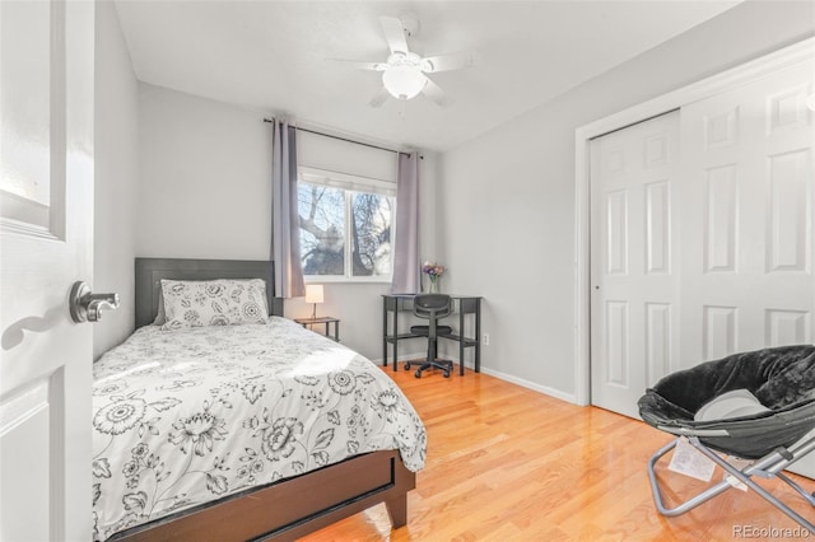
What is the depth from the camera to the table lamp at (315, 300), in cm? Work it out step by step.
Opposite edges: (314, 283), (314, 319)
Real size parallel to the image plane ≈ 34.0 cm
Apparent size = 319 - 283 = 36 px
Focal length ≈ 350 px
Depth = focal length × real size / apparent size = 350 × 34.0 / 36 = 330.6 cm
